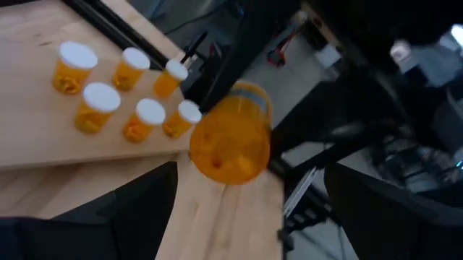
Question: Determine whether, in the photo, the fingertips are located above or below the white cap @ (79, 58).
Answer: below

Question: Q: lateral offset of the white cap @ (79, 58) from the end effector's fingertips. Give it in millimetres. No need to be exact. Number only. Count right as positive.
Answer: -220

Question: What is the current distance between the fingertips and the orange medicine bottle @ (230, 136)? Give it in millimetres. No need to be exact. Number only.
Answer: 21

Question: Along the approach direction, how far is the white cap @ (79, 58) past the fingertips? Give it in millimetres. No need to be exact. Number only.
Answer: 235

